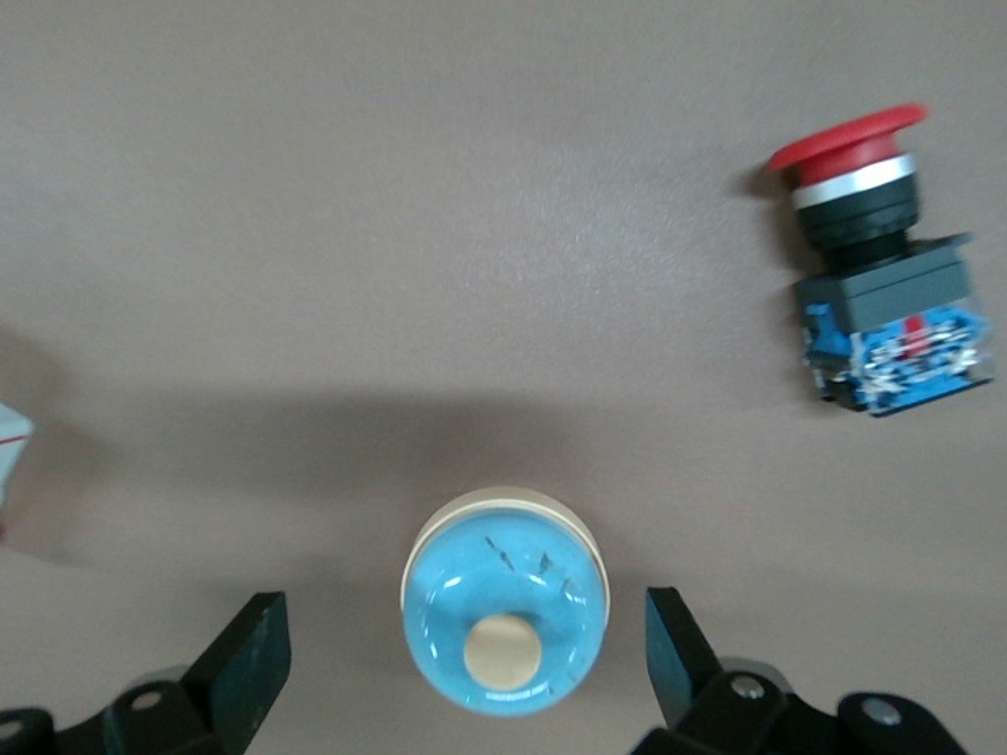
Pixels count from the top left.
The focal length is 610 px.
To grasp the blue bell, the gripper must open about 5.8 centimeters.
